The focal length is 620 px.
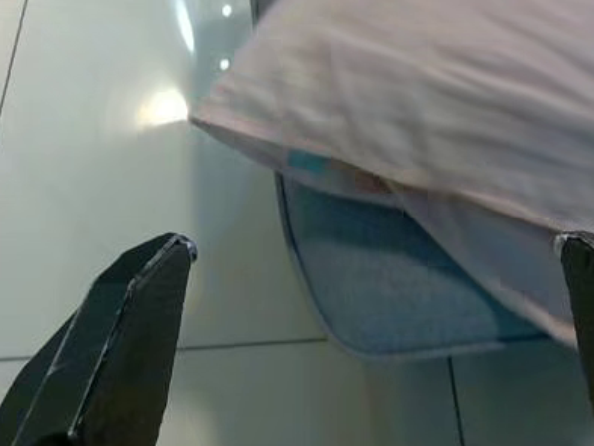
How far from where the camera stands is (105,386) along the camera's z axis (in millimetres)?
78

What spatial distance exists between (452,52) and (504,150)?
0.055 m

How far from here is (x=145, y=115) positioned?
964 mm

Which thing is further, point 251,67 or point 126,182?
point 126,182

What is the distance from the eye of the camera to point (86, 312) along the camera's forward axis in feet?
0.279

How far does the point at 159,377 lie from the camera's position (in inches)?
3.77

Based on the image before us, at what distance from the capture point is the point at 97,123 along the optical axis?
3.180ft

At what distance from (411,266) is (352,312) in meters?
0.045

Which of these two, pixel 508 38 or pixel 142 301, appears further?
pixel 508 38

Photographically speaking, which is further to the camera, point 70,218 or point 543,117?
point 70,218

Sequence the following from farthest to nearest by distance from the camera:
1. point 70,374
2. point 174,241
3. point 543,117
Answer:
point 543,117, point 174,241, point 70,374

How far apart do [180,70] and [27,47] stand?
0.923 ft

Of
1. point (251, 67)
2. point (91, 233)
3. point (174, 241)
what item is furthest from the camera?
point (91, 233)

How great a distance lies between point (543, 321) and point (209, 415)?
0.495m

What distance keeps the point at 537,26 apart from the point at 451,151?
2.80 inches

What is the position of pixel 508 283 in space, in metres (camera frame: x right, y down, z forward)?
(0.116, 0.033, 0.336)

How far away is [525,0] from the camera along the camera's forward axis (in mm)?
288

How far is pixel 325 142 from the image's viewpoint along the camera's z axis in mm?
327

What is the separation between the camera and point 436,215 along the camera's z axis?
32.8 centimetres

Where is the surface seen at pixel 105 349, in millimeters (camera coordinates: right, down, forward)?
(-24, 16, 79)

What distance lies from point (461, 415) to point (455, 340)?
37.6 centimetres

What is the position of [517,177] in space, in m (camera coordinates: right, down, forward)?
(0.103, -0.021, 0.283)

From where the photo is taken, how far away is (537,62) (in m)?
0.278
